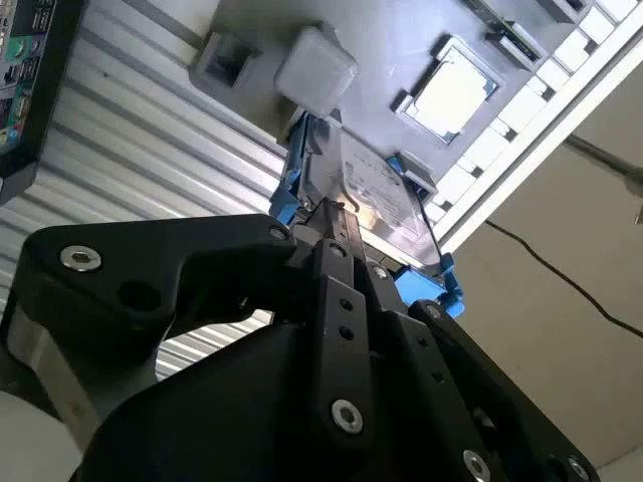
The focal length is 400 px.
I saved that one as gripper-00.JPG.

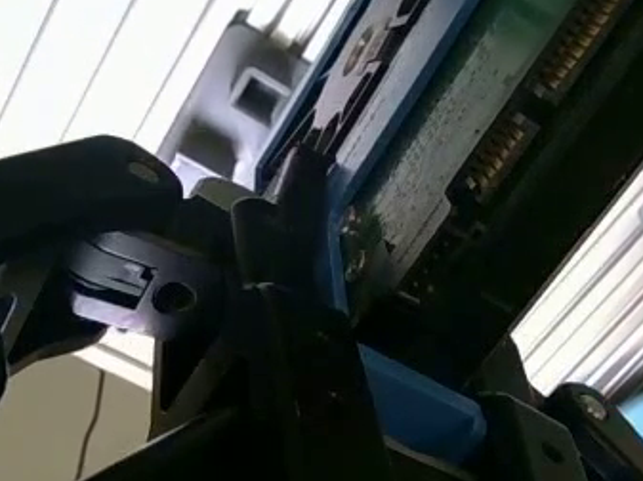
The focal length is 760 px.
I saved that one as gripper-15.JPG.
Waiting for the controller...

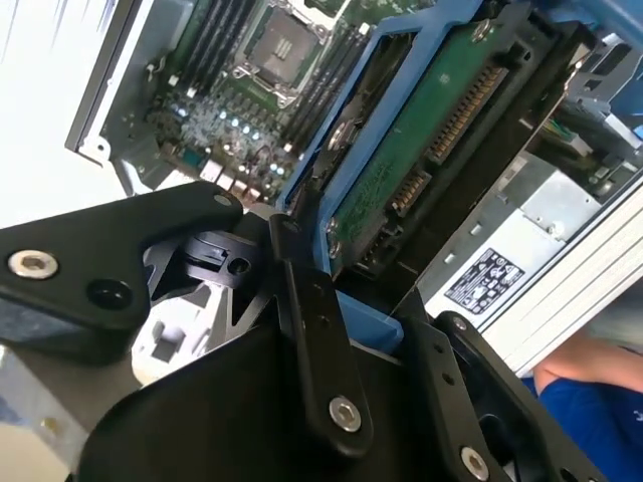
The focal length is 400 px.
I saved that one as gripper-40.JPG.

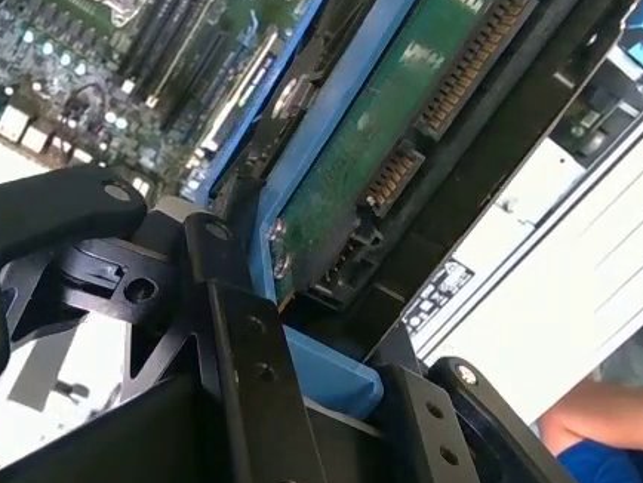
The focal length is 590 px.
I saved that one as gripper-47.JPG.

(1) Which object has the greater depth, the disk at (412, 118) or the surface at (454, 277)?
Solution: the surface at (454, 277)
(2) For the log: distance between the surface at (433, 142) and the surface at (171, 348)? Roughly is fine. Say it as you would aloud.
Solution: six centimetres
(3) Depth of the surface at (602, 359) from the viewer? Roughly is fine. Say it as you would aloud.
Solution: sixty-seven centimetres
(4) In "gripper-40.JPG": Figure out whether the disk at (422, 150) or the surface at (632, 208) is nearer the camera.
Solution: the disk at (422, 150)
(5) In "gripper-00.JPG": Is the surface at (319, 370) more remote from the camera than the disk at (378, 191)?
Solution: no
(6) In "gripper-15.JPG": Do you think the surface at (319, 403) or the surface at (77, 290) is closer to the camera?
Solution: the surface at (319, 403)
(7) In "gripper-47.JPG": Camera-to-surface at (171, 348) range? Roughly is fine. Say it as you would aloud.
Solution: ten centimetres
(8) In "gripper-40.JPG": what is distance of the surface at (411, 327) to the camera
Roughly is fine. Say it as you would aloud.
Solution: eleven centimetres
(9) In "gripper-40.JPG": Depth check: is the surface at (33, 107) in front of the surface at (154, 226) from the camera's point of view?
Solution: no
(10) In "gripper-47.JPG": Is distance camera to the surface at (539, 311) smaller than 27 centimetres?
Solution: no
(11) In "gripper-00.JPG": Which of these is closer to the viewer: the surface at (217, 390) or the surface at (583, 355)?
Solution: the surface at (217, 390)
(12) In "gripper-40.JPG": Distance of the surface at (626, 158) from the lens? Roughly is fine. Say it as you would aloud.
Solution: thirty-five centimetres
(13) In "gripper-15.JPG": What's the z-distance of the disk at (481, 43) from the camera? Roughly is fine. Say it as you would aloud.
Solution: twelve centimetres
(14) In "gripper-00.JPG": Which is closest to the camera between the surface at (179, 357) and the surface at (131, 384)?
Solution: the surface at (131, 384)
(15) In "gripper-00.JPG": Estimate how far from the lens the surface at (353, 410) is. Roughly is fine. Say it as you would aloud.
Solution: seven centimetres
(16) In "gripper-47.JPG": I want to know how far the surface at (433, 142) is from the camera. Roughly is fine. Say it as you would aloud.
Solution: twelve centimetres
